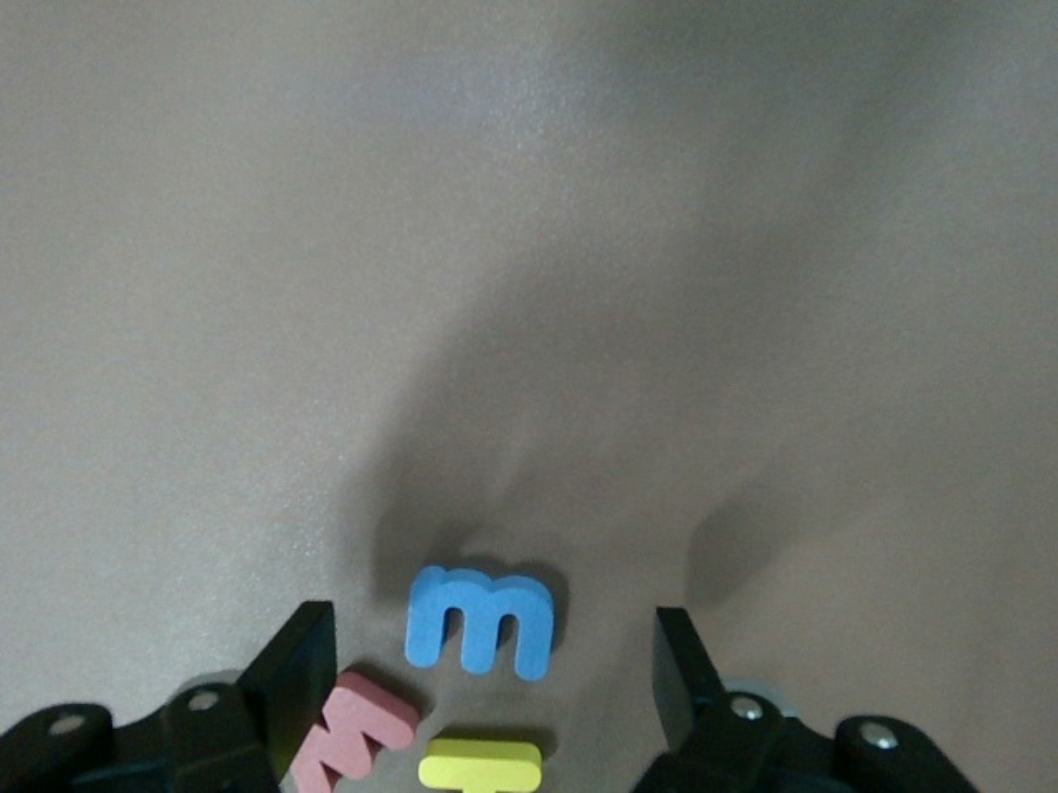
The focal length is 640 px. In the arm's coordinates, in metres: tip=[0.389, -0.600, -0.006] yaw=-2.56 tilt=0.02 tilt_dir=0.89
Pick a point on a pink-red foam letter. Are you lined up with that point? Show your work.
Pink-red foam letter: pixel (356, 732)
Spot straight below the gripper: (493, 645)
Gap right in the picture ≈ -0.035 m
Gap up in the picture ≈ -0.020 m
Picture right, in the arm's axes = (cos(yaw), sin(yaw)) = (cos(-2.56), sin(-2.56)) = (-0.836, -0.549)
Picture up, in the arm's axes = (-sin(yaw), cos(yaw)) = (0.549, -0.836)
Move = gap right × picture right + gap up × picture up = -0.035 × (-0.836, -0.549) + (-0.020) × (0.549, -0.836) = (0.018, 0.036) m
New position = tip + move = (0.389, -0.600) + (0.018, 0.036) = (0.407, -0.564) m
Length of the move = √(0.018² + 0.036²) = 0.040 m
Lined up (within 0.02 m)? 0.040 ≥ 0.02, so no
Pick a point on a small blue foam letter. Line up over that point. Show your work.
Small blue foam letter: pixel (480, 618)
Spot straight below the gripper: (493, 645)
Gap right in the picture ≈ -0.002 m
Gap up in the picture ≈ 0.010 m
Picture right, in the arm's axes = (cos(yaw), sin(yaw)) = (cos(-2.56), sin(-2.56)) = (-0.836, -0.549)
Picture up, in the arm's axes = (-sin(yaw), cos(yaw)) = (0.549, -0.836)
Move = gap right × picture right + gap up × picture up = -0.002 × (-0.836, -0.549) + 0.010 × (0.549, -0.836) = (0.007, -0.007) m
New position = tip + move = (0.389, -0.600) + (0.007, -0.007) = (0.396, -0.607) m
Length of the move = √(0.007² + (-0.007)²) = 0.010 m
Lined up already (within 0.02 m)? 0.010 < 0.02, so yes
